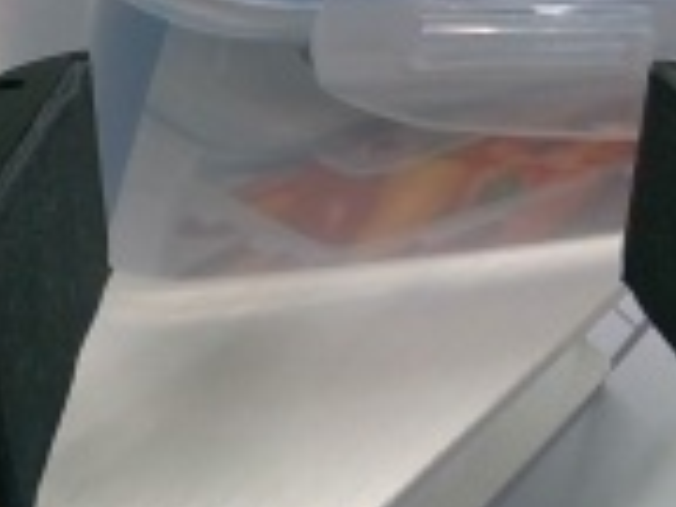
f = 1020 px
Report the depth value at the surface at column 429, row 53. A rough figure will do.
Estimated at 14 cm.
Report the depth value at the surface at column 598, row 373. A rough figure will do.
Estimated at 45 cm.
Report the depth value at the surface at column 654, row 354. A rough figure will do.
Estimated at 50 cm.
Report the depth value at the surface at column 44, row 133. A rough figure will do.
Estimated at 9 cm.
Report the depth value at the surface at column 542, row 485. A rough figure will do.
Estimated at 42 cm.
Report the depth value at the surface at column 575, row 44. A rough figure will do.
Estimated at 15 cm.
